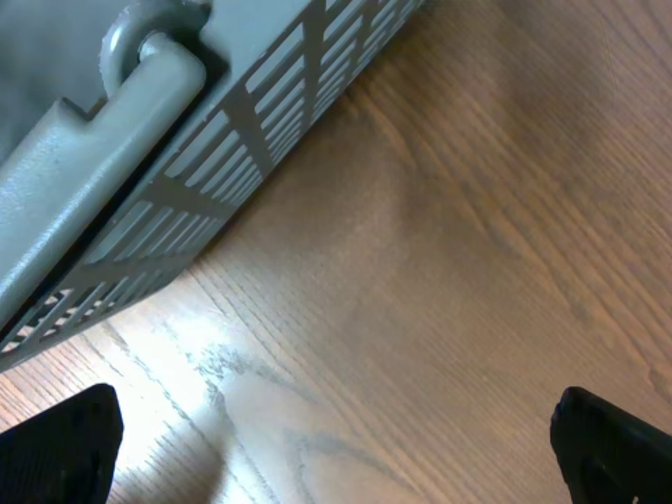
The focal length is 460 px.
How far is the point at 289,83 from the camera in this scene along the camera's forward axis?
0.564ft

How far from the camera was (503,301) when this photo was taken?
0.351 metres

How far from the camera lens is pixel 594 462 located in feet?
0.269

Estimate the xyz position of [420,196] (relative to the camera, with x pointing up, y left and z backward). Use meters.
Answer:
(0.043, -0.065, -0.351)

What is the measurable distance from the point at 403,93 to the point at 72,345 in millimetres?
319

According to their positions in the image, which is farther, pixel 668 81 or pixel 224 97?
pixel 668 81

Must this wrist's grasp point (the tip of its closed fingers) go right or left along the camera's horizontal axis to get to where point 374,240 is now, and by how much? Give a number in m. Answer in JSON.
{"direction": "right", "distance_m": 0.031}

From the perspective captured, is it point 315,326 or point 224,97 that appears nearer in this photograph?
point 224,97

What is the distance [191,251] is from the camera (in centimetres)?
28.3

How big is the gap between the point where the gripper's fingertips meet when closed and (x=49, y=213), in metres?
0.076

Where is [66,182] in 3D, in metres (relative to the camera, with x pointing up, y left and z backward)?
(0.015, 0.060, -0.100)

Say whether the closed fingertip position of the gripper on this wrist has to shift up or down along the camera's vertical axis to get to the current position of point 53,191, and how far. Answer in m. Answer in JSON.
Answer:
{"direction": "up", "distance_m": 0.047}

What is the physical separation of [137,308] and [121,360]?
42 millimetres

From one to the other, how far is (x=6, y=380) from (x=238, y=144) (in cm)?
30.0

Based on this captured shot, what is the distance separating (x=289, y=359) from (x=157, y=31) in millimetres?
277

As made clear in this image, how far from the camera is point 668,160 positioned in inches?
14.03

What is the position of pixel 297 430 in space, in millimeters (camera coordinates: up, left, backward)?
(-136, 29, -345)

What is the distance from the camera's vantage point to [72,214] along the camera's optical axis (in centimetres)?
10.1

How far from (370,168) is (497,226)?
0.354ft

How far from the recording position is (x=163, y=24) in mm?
103

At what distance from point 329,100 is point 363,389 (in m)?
0.211

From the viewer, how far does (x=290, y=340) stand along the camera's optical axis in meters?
0.346

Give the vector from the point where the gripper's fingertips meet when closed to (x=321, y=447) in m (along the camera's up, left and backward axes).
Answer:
(-0.115, 0.010, -0.250)

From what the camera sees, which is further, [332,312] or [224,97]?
[332,312]

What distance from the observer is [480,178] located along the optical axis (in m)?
0.353
